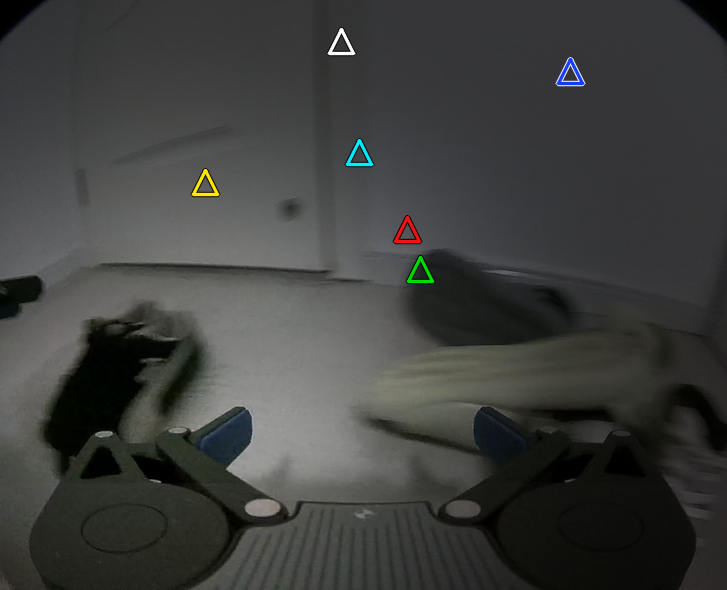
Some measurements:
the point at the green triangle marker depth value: 0.47 m
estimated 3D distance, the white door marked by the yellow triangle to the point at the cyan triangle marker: 0.33 m
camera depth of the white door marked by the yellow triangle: 0.62 m
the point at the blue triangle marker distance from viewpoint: 0.41 m
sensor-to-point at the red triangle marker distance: 0.57 m
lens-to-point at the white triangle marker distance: 0.46 m
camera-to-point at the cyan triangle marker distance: 0.53 m
